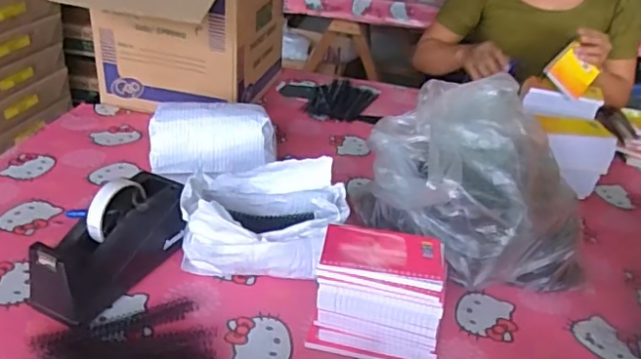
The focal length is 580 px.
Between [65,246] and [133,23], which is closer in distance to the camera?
[65,246]

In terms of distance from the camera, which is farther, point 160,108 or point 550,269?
point 160,108

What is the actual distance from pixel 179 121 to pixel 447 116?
0.423m

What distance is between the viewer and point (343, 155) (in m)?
1.055

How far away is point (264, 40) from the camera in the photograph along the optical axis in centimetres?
120.4

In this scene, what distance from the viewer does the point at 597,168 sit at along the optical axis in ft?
3.142

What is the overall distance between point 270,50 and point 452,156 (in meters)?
0.689

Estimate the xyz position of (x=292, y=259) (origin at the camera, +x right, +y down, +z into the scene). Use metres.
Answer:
(-0.035, 0.099, 0.720)

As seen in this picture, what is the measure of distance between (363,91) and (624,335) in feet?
2.556

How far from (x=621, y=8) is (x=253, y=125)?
0.908 meters

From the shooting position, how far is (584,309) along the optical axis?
0.746m

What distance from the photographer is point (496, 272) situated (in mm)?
712

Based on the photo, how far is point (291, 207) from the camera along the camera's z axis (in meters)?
0.826

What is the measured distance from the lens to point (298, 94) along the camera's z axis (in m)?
1.315

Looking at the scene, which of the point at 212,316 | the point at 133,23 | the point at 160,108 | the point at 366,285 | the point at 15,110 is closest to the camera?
the point at 366,285

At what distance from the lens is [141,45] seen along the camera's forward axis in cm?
111.2

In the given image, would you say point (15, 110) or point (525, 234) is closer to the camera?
point (525, 234)

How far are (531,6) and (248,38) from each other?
0.680m

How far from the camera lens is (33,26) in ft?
8.338

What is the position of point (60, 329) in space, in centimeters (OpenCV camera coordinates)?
(-29.2, 16.8, 65.1)

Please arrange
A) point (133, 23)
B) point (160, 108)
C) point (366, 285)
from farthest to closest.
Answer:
point (133, 23) > point (160, 108) > point (366, 285)

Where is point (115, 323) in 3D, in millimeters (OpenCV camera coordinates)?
(-233, 164, 660)

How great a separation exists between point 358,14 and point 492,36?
1.016 metres
